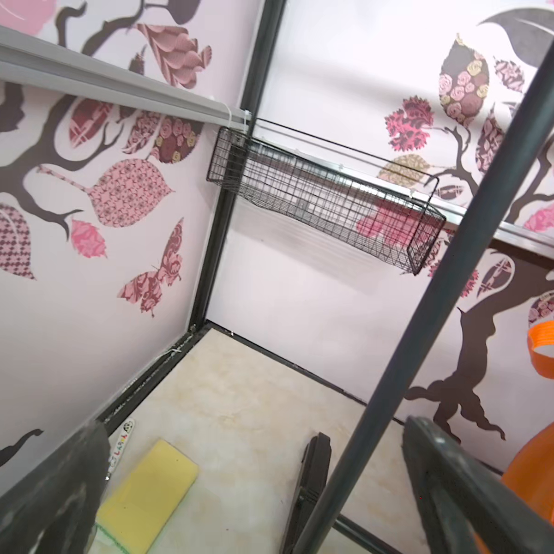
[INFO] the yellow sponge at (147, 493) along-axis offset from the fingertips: 164 mm
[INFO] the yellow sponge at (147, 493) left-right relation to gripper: left
